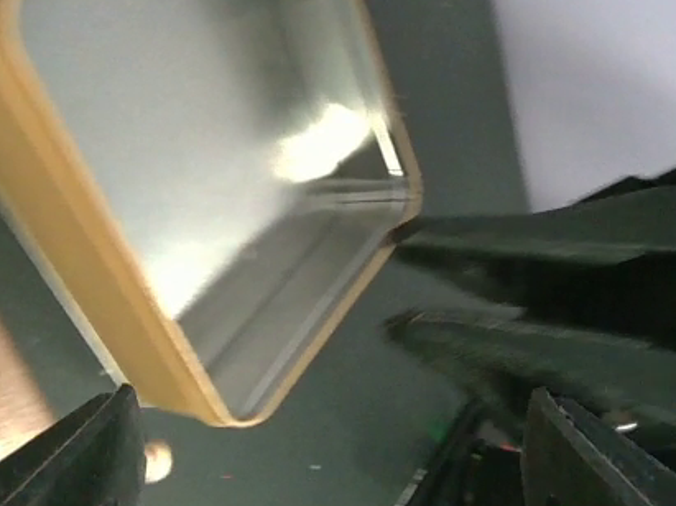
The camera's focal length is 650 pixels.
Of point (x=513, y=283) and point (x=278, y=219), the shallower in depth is point (x=513, y=283).
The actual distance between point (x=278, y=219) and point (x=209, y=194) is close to 0.05 m.
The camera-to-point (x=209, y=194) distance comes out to 0.31 m.
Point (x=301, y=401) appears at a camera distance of 0.37 m.
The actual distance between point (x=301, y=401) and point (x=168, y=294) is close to 0.12 m.
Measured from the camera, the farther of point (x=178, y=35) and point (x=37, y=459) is point (x=178, y=35).
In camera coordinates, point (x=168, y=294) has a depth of 0.29 m.
